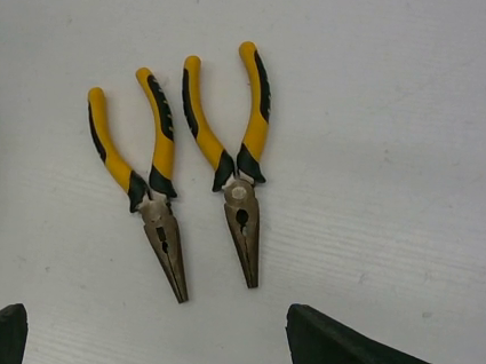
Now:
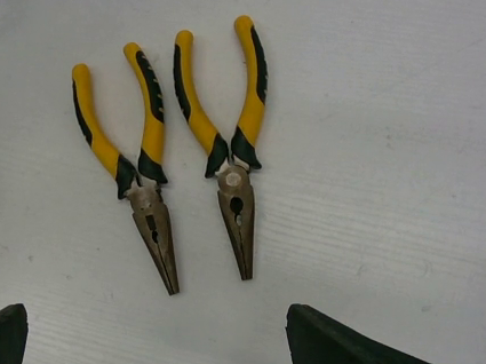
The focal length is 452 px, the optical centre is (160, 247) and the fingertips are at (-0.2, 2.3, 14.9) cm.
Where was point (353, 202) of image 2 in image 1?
[354, 213]
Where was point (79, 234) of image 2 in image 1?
[93, 245]
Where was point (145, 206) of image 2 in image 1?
[156, 218]
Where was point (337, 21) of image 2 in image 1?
[336, 45]
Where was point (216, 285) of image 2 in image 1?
[223, 294]
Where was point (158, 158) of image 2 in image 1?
[168, 174]
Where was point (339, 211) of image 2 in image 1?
[340, 222]
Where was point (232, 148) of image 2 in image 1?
[238, 163]
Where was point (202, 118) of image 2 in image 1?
[210, 136]
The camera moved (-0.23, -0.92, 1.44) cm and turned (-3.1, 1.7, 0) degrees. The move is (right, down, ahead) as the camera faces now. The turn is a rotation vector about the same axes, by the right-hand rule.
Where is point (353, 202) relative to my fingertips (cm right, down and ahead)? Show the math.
In image 1: (354, 213)
Lens distortion: small
Corrected for the turn = (354, 213) rotated by (3.1, -1.7, 0) degrees = (339, 189)
Shift in x = 339 - 353 = -14 px
Pixels from centre = 339 - 160 = 179 px
Depth = (focal length * move right - pixels from centre * move ahead) / shift = (452 * (-0.23) - 179 * 1.44) / (-14) = (-103.96 - 257.76) / (-14) = -361.72 / (-14) = 25.8 cm
Right of the camera = (x - centre x) * depth / focal length = (353 - 160) * 25.8 / 452 = 11.0 cm
Down from the camera = (y - centre y) * depth / focal length = (202 - 247) * 25.8 / 452 = -2.6 cm
From the fingertips = (right, down, depth) - fingertips = (11.0, -2.6, 25.8) - (-0.2, 2.3, 14.9) = (11.2, -4.9, 10.9) cm
If I closed now, would that point be between the fingertips? no
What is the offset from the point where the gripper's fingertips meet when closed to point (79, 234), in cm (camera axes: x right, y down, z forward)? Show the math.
In image 1: (93, 245)
Lens distortion: small, but there's too little parallax to triangulate reliably
Depth by eye: about 30.1 cm
Right of the camera = (x - centre x) * depth / focal length = (79 - 160) * 30.1 / 452 = -5.4 cm
Down from the camera = (y - centre y) * depth / focal length = (234 - 247) * 30.1 / 452 = -0.9 cm
From the fingertips = (right, down, depth) - fingertips = (-5.4, -0.9, 30.1) - (-0.2, 2.3, 14.9) = (-5.2, -3.2, 15.2) cm
If I closed now, would that point be between the fingertips? no
